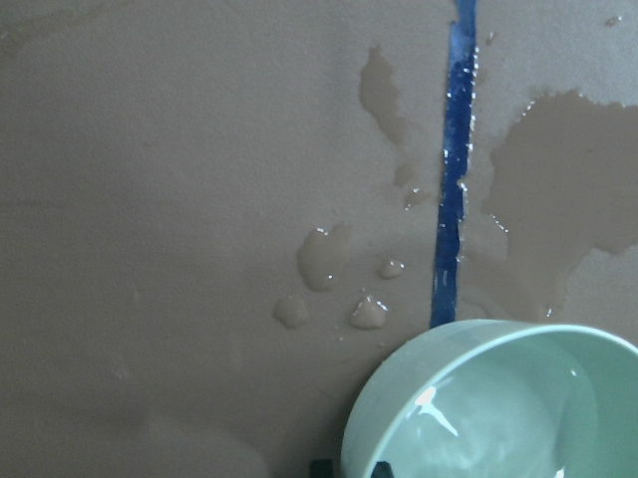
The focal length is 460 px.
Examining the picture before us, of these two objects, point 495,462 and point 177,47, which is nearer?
point 177,47

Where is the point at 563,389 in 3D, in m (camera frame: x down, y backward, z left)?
(0.056, -0.175, -0.092)

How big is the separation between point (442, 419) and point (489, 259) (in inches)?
2.45

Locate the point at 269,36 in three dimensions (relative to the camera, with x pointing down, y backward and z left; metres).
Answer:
(-0.065, -0.147, 0.016)

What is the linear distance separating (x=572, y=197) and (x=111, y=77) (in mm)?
170

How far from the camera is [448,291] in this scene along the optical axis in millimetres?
174

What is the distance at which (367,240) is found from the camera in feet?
0.537

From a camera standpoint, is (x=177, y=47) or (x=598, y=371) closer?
(x=177, y=47)

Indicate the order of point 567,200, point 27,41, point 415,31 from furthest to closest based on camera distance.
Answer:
point 567,200
point 415,31
point 27,41

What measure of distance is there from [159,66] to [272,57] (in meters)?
0.035

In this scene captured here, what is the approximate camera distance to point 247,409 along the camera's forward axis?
0.161 m

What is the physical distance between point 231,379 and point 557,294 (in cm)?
13.1

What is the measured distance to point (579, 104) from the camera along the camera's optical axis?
6.97 inches

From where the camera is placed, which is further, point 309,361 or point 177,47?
point 309,361

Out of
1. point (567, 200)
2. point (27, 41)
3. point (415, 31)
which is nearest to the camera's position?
point (27, 41)

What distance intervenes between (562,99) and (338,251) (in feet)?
0.340

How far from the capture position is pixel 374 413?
0.140m

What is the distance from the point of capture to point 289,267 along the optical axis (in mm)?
159

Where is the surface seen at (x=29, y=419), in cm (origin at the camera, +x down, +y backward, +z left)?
(5.6, -14.5, 9.1)

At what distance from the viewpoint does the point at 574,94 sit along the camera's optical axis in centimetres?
17.6

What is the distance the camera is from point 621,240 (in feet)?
0.621

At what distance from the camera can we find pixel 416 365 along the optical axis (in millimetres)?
141

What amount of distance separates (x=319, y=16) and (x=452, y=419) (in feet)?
0.489
